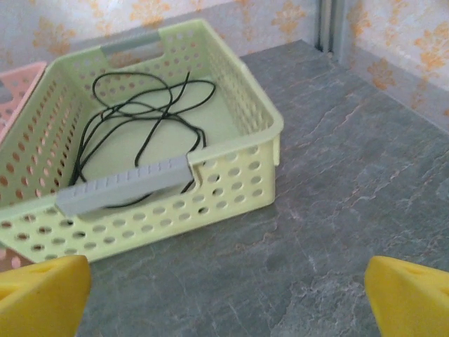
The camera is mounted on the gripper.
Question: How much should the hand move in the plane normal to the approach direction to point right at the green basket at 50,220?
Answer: left 0.113m, then down 0.034m

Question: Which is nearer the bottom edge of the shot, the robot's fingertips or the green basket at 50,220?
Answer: the robot's fingertips

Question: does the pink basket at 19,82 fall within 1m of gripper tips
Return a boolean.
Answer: true

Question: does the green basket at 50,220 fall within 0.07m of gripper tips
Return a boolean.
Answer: false

